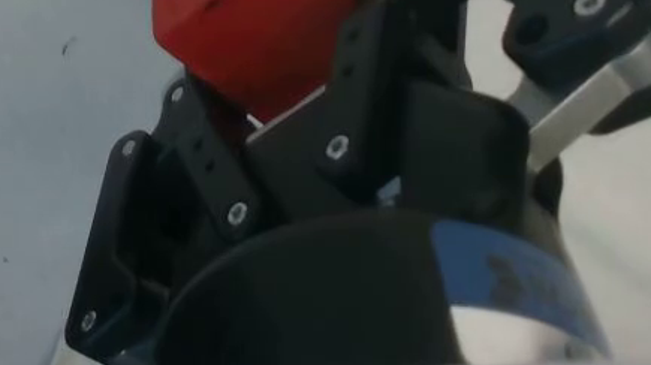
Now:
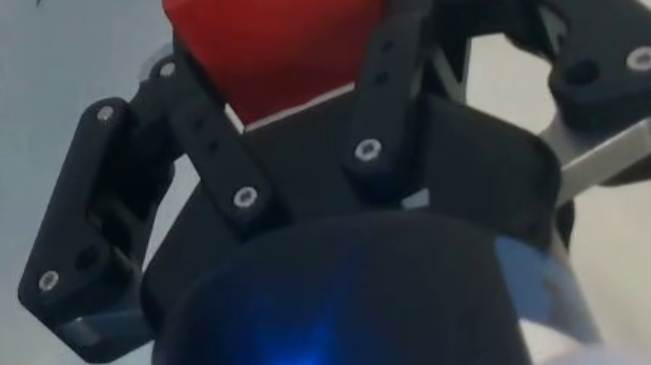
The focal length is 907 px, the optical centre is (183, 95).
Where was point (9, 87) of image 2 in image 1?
[57, 113]
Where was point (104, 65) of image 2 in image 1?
[120, 90]
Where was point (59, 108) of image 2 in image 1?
[96, 124]
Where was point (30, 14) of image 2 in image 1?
[60, 60]
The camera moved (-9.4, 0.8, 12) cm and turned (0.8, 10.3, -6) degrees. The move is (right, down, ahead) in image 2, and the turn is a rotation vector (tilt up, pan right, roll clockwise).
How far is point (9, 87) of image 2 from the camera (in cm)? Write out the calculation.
In image 1: (57, 113)
Lens distortion: small
With the camera's turn undone = (57, 113) rotated by (-0.8, -10.3, 6) degrees = (-117, 104)
Parallax in x = -117 - 9 = -126 px
Pixels from centre = -117 - 183 = -300 px
Depth = (focal length · move right - pixels from centre · move ahead) / parallax = (907 · (-9.4) - (-300) · 12) / (-126) = (-8525.8 - (-3600)) / (-126) = -4925.8 / (-126) = 39.1 cm
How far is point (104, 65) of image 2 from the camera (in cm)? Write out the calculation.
In image 1: (120, 90)
Lens distortion: small
With the camera's turn undone = (120, 90) rotated by (-0.8, -10.3, 6) degrees = (-47, 87)
Parallax in x = -47 - 104 = -151 px
Pixels from centre = -47 - 183 = -230 px
Depth = (focal length · move right - pixels from centre · move ahead) / parallax = (907 · (-9.4) - (-230) · 12) / (-151) = (-8525.8 - (-2760)) / (-151) = -5765.8 / (-151) = 38.2 cm
